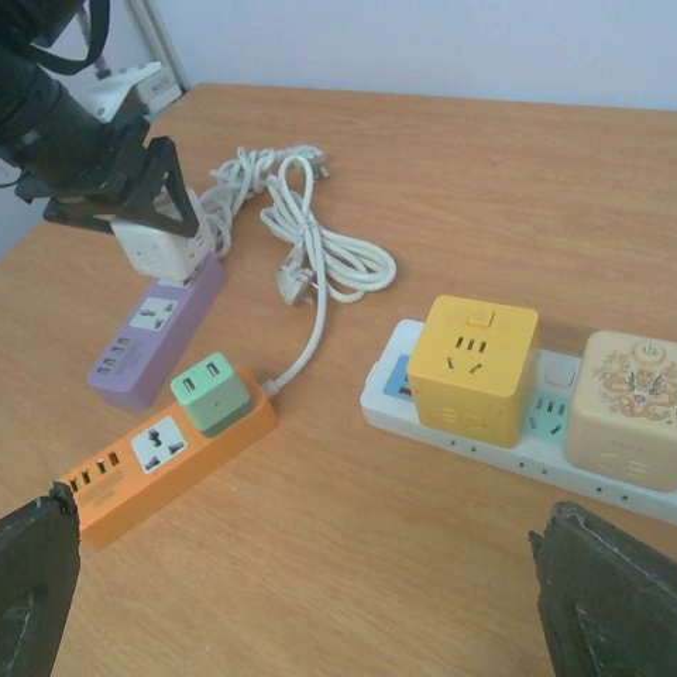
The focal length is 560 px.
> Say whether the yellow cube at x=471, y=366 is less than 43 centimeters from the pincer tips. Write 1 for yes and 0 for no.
1
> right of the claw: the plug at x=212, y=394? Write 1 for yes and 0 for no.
0
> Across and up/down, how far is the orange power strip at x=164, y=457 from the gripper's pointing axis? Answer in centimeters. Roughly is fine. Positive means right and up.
[-10, -17]
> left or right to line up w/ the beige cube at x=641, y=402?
right
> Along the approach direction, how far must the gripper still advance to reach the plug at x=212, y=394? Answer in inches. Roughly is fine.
9
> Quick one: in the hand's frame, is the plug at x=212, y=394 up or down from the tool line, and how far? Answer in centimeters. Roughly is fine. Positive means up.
-12
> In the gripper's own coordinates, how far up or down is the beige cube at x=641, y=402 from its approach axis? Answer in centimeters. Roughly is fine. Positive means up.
-7
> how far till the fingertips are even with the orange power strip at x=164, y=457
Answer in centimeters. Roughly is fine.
23
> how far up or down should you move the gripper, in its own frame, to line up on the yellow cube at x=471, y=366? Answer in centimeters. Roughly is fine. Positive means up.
-7
